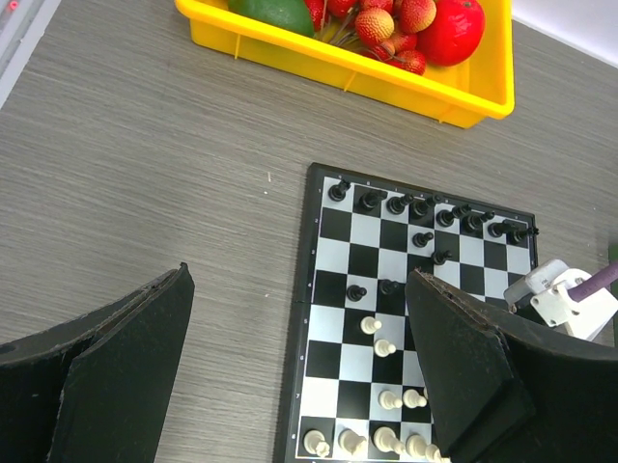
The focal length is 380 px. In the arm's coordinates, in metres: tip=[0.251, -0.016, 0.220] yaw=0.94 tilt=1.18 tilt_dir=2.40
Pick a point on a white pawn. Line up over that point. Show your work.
White pawn: pixel (314, 441)
Going straight down, the gripper lands at: (241, 317)
Gap right in the image ≈ 0.060 m
Gap up in the image ≈ -0.100 m
Image right, in the arm's axes = (cos(yaw), sin(yaw)) = (cos(0.94), sin(0.94)) = (0.590, 0.808)
Image up, in the arm's axes = (-sin(yaw), cos(yaw)) = (-0.808, 0.590)
Move = gap right · image right + gap up · image up = 0.060 · (0.590, 0.808) + (-0.100) · (-0.808, 0.590) = (0.116, -0.011) m
Goal = tip + move = (0.251, -0.016) + (0.116, -0.011) = (0.367, -0.027) m
Length of the move = √(0.116² + (-0.011)²) = 0.117 m
Lined up before the move (within 0.02 m)? 0.117 ≥ 0.02, so no
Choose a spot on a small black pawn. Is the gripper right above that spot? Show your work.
Small black pawn: pixel (338, 190)
Going straight down, the gripper lands at: (241, 317)
Gap right in the image ≈ 0.085 m
Gap up in the image ≈ 0.121 m
Image right, in the arm's axes = (cos(yaw), sin(yaw)) = (cos(0.94), sin(0.94)) = (0.590, 0.808)
Image up, in the arm's axes = (-sin(yaw), cos(yaw)) = (-0.808, 0.590)
Move = gap right · image right + gap up · image up = 0.085 · (0.590, 0.808) + 0.121 · (-0.808, 0.590) = (-0.048, 0.140) m
Goal = tip + move = (0.251, -0.016) + (-0.048, 0.140) = (0.203, 0.124) m
Length of the move = √((-0.048)² + 0.140²) = 0.148 m
Lined up (within 0.02 m)? 0.148 ≥ 0.02, so no
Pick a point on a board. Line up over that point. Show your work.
Board: pixel (352, 245)
Going straight down, the gripper lands at: (241, 317)
Gap right in the image ≈ 0.102 m
Gap up in the image ≈ 0.069 m
Image right, in the arm's axes = (cos(yaw), sin(yaw)) = (cos(0.94), sin(0.94)) = (0.590, 0.808)
Image up, in the arm's axes = (-sin(yaw), cos(yaw)) = (-0.808, 0.590)
Move = gap right · image right + gap up · image up = 0.102 · (0.590, 0.808) + 0.069 · (-0.808, 0.590) = (0.004, 0.123) m
Goal = tip + move = (0.251, -0.016) + (0.004, 0.123) = (0.255, 0.107) m
Length of the move = √(0.004² + 0.123²) = 0.123 m
Lined up before the move (within 0.02 m)? 0.123 ≥ 0.02, so no
